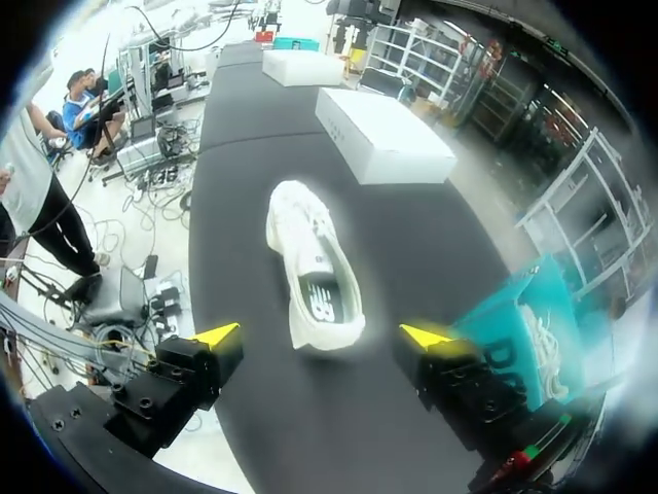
is pixel 281,400 further away than 490 millimetres from cam
Answer yes or no. Answer: no
Judge whether the shoe at 314,268 lies more than 500 millimetres away from the camera. Answer yes or no. Answer: no
Pixel 436,189 is how far from the shoe at 314,268? No need to be exact. Spell it out. Answer: four hundred sixty-one millimetres
please estimate depth for pixel 139,294
No need to be exact. Spell it out. Answer: seven hundred sixty-five millimetres
What's the distance to pixel 236,152 from the camera position? No need to be exact. Spell it out. Answer: four hundred seventy-four millimetres
Which lies at a shorter distance from the camera: pixel 287,82 or pixel 436,189? Answer: pixel 436,189
What's the 3D distance pixel 236,152 to pixel 346,224? No need to be exact. Spell it out. Answer: three hundred thirty millimetres
